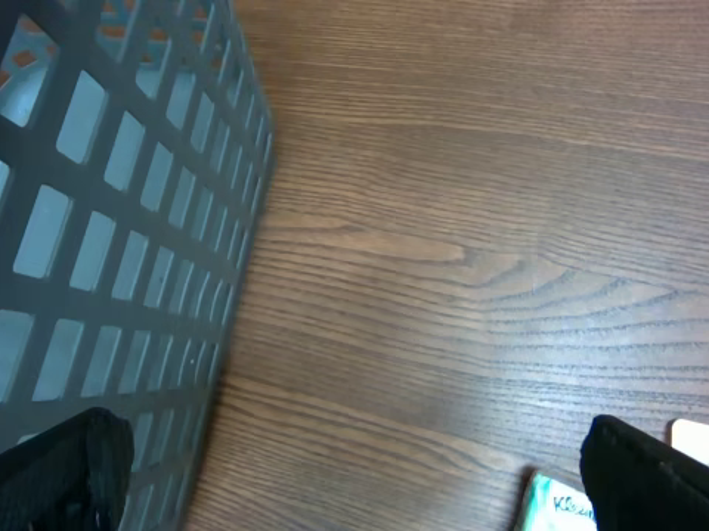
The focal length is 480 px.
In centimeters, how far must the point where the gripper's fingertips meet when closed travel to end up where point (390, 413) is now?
22.6

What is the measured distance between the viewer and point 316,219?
349 mm

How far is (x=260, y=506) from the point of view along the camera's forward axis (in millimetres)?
311

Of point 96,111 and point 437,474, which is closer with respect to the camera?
point 96,111

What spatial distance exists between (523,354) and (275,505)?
18.7cm

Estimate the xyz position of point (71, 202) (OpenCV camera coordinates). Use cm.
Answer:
(-9.2, -2.0, 15.4)

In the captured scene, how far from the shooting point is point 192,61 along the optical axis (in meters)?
0.213

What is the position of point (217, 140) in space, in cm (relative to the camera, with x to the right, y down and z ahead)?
(-7.3, -6.7, 25.5)

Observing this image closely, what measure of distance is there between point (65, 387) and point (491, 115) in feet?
1.014

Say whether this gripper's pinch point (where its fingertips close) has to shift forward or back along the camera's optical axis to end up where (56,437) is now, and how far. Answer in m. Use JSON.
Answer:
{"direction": "back", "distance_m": 0.017}

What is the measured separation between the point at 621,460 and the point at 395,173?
11.19 inches

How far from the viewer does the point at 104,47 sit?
154 mm

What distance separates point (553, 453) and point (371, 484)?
0.114m

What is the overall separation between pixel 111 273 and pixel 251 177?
152 mm

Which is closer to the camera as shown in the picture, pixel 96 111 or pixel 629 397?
pixel 96 111

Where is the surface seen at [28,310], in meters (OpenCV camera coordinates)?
(-0.098, 0.013, 0.142)

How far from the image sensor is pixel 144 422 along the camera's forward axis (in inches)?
8.79

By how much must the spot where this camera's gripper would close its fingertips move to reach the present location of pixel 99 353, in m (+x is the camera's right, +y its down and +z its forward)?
(-0.095, 0.000, 0.086)

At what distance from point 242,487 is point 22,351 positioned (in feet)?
0.698

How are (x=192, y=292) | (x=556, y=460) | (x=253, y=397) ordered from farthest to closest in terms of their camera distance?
(x=253, y=397) > (x=556, y=460) > (x=192, y=292)

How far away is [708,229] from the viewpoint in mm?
306

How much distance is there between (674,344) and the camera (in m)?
0.294

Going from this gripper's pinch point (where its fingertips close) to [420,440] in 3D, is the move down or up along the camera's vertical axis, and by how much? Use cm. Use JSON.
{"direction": "down", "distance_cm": 7.7}

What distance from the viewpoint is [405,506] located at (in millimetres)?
298

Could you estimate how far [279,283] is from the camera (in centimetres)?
34.2

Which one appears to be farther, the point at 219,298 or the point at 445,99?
the point at 445,99

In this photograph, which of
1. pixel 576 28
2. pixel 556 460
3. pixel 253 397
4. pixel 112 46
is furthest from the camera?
pixel 576 28
